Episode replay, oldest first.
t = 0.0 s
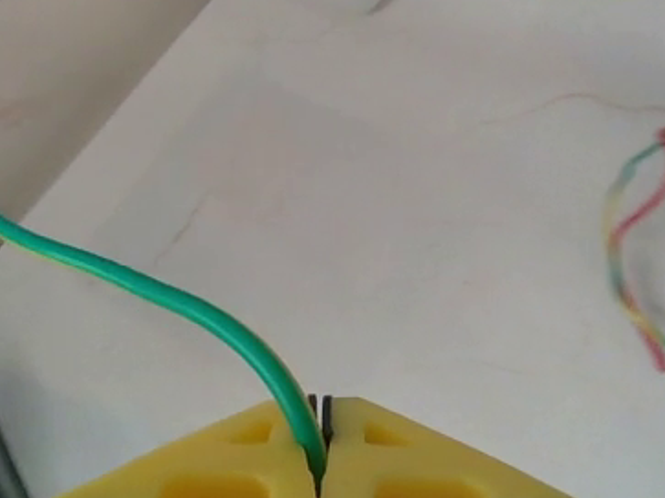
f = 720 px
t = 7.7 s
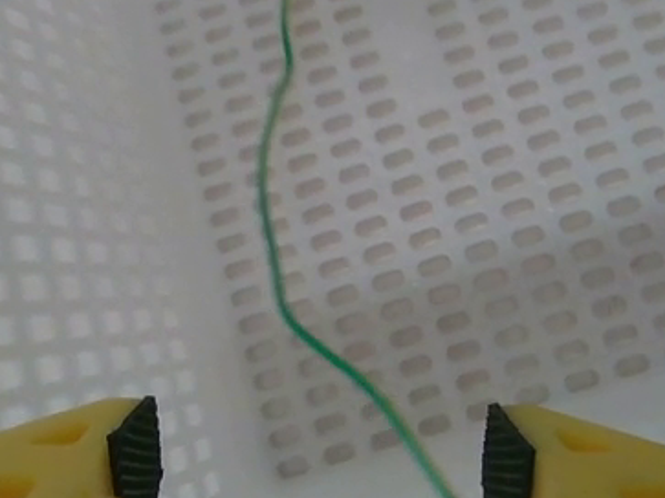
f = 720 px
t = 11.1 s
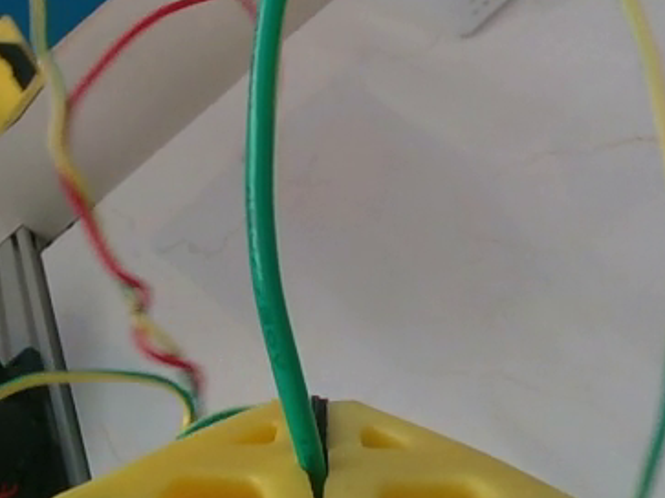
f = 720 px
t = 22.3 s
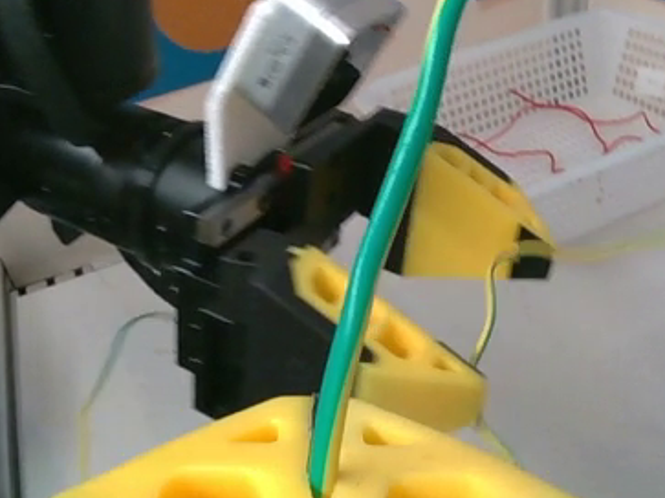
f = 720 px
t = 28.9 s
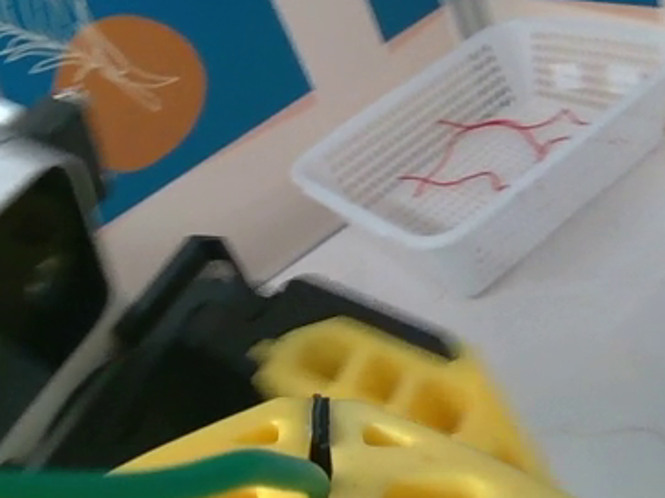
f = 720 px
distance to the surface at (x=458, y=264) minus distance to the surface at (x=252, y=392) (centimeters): 45.4
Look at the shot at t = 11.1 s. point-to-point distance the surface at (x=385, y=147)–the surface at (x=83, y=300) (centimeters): 30.2
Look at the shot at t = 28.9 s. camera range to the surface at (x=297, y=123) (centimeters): 83.6
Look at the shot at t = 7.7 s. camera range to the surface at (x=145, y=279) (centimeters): 22.2
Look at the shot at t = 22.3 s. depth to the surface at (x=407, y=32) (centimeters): 81.4
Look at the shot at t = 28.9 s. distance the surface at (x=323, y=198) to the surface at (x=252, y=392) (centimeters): 54.7
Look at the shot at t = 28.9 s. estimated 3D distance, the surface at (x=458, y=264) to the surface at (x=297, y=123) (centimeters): 32.1
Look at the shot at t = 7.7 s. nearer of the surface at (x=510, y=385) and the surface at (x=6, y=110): surface at (x=6, y=110)
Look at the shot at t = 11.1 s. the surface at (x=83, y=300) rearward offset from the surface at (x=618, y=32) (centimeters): 15.1
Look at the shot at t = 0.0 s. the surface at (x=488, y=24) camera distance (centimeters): 47.7
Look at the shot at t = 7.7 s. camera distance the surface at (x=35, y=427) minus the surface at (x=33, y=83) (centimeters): -12.0
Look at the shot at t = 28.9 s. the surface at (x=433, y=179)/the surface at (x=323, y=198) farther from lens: surface at (x=433, y=179)
